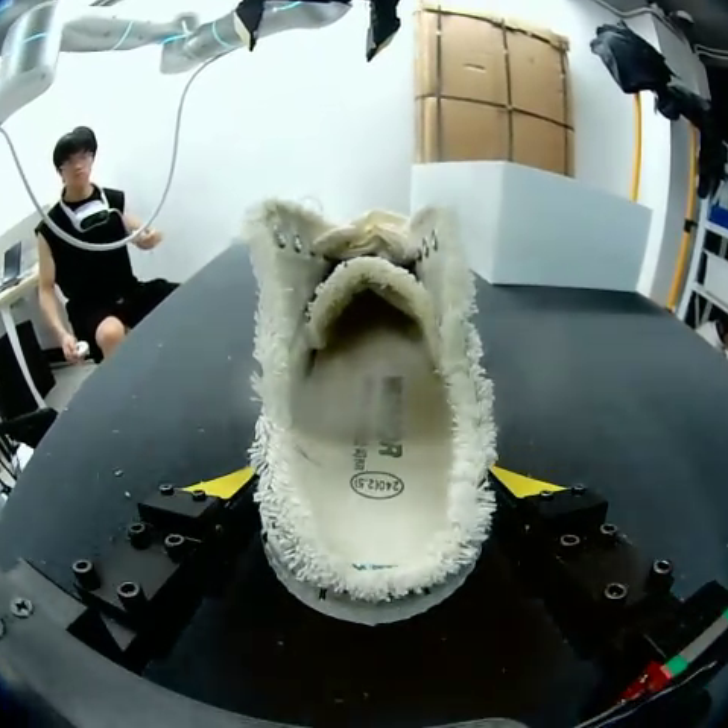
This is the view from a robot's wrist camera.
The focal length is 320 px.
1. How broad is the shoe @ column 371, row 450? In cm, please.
6.8 cm
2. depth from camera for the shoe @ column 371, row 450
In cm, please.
11.3 cm
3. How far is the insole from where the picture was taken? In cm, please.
12.6 cm
